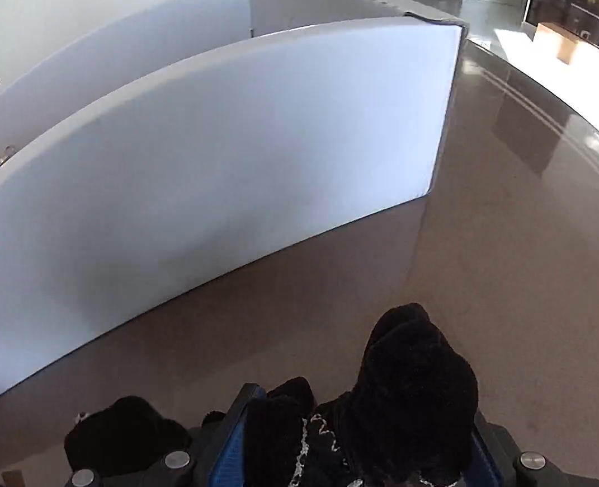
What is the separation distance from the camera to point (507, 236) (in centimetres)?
16.3

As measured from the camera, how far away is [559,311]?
0.431 feet

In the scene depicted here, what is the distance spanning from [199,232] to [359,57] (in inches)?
3.59

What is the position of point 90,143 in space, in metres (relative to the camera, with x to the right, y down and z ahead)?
(-0.067, -0.034, 0.091)

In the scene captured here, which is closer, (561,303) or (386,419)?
(386,419)

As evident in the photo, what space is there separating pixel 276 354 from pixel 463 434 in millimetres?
84

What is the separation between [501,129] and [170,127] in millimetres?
240

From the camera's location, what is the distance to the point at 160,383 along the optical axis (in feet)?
0.448

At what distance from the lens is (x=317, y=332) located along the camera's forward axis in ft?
0.468

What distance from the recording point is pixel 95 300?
5.42 inches

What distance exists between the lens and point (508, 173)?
0.195m

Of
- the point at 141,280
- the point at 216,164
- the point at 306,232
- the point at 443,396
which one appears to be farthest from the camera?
the point at 306,232

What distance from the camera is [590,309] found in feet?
0.422

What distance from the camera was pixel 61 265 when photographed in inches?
4.56

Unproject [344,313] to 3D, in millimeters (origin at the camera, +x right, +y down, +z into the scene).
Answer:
(20, 30, 147)

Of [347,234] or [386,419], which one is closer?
[386,419]

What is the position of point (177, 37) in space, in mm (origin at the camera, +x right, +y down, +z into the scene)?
(-143, -232, 317)

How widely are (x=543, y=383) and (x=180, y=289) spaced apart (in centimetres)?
17.4

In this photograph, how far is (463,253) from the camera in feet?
0.522

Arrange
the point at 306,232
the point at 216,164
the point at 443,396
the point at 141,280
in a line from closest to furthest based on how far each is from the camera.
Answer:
1. the point at 443,396
2. the point at 216,164
3. the point at 141,280
4. the point at 306,232

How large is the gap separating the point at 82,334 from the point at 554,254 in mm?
256

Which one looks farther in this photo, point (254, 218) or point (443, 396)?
point (254, 218)

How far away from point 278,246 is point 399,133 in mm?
77
